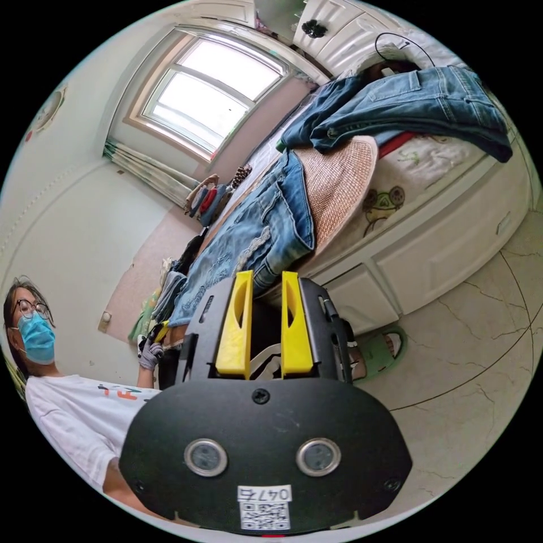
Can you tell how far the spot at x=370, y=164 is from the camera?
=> Approx. 177 millimeters.
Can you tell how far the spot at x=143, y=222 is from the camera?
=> Approx. 2361 millimeters.
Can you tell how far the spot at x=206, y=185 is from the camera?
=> Approx. 1500 millimeters.
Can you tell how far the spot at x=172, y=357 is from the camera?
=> Approx. 874 millimeters.
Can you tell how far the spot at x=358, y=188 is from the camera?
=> Approx. 193 millimeters.
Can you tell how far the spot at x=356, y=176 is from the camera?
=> Approx. 211 millimeters.
